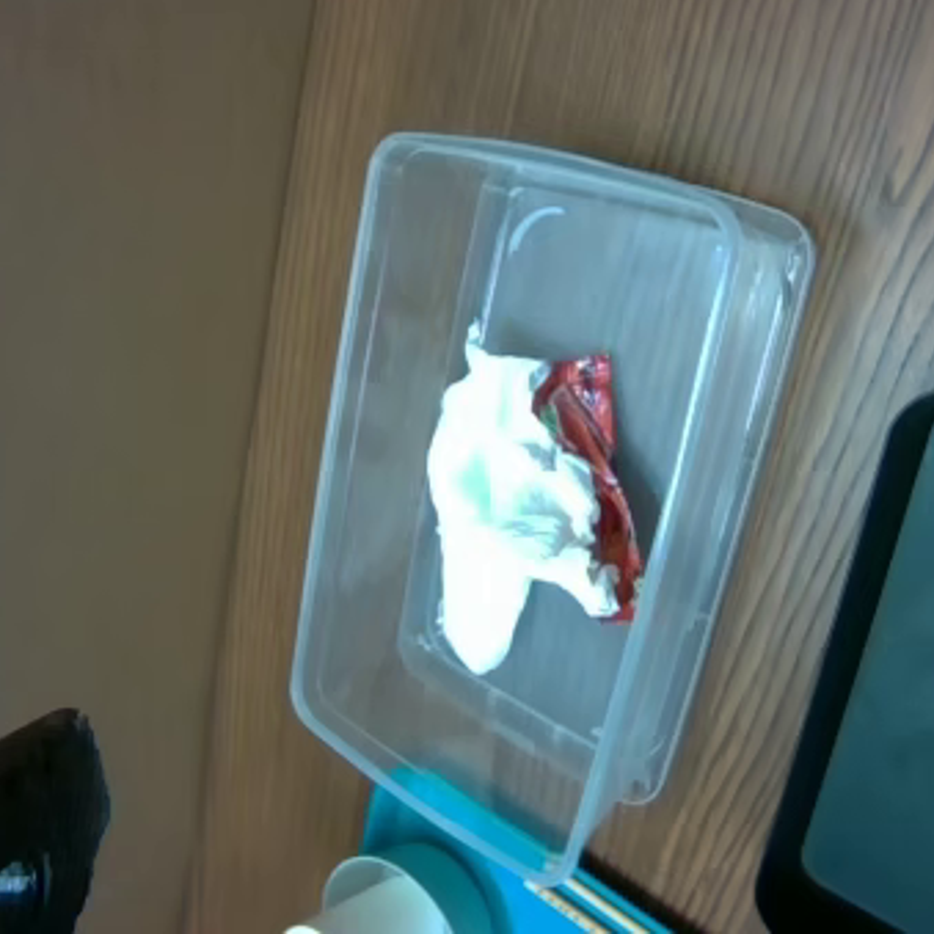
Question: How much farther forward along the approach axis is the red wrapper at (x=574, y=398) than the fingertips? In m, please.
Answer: 0.361m

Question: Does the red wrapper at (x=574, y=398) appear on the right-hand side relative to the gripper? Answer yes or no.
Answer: Yes

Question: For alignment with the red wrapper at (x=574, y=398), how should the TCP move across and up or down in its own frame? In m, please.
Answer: Right by 0.022m / down by 0.105m

